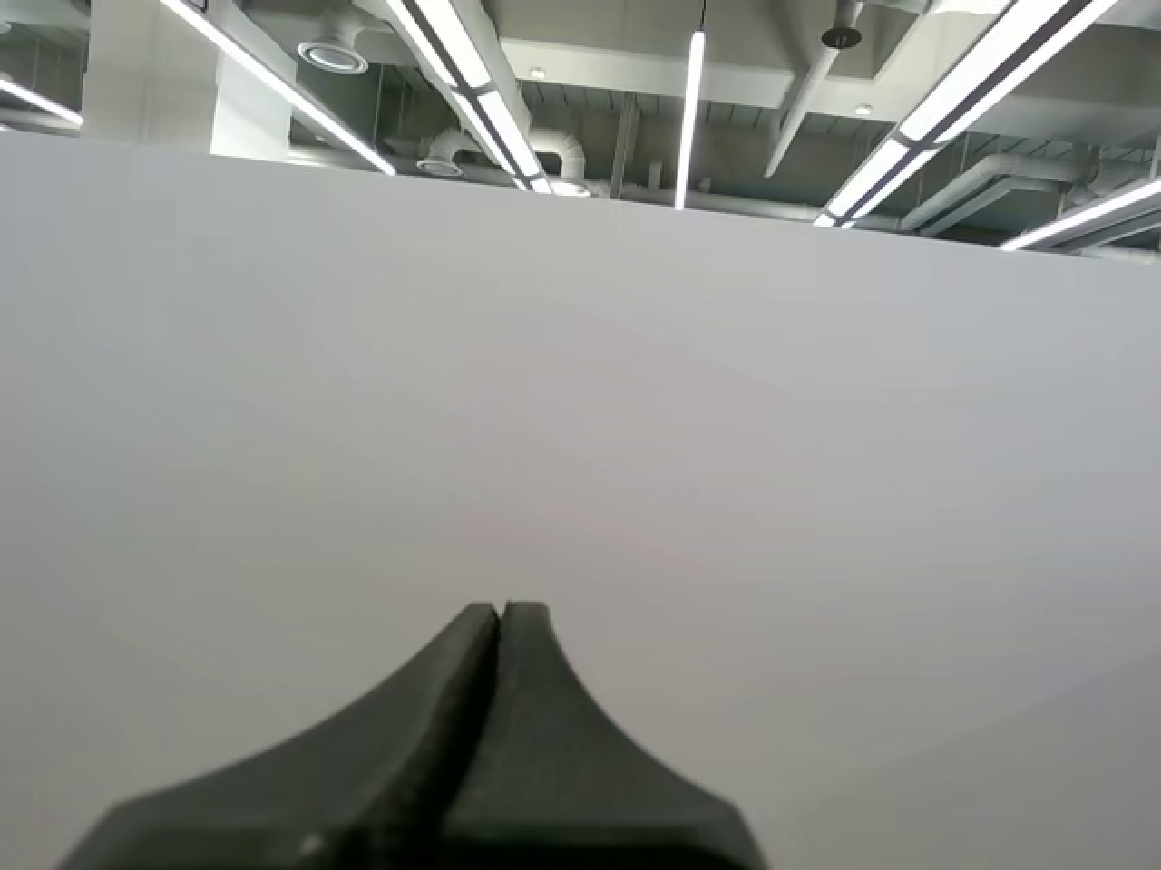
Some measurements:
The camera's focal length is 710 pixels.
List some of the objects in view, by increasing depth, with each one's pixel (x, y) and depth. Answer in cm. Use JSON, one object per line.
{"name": "linear ceiling light", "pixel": [1029, 33], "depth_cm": 198.5}
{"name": "round ceiling speaker", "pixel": [842, 37], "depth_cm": 243.0}
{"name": "linear ceiling light", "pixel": [436, 29], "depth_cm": 253.2}
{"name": "linear ceiling light", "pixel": [697, 46], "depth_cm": 262.3}
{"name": "white ceiling pipe", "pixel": [332, 49], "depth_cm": 336.7}
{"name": "round ceiling speaker", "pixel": [327, 55], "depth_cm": 345.1}
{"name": "linear ceiling light", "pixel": [294, 95], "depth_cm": 361.1}
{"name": "linear ceiling light", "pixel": [1107, 207], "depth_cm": 362.5}
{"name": "white ceiling pipe", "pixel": [1102, 180], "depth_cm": 397.6}
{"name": "white ceiling pipe", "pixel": [793, 115], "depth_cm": 397.6}
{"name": "white ceiling pipe", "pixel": [989, 169], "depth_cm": 403.0}
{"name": "white ceiling pipe", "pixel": [572, 154], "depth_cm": 433.3}
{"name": "white ceiling pipe", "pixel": [439, 160], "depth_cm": 443.0}
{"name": "round ceiling speaker", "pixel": [436, 167], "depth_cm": 447.9}
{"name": "white ceiling pipe", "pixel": [695, 200], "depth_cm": 476.9}

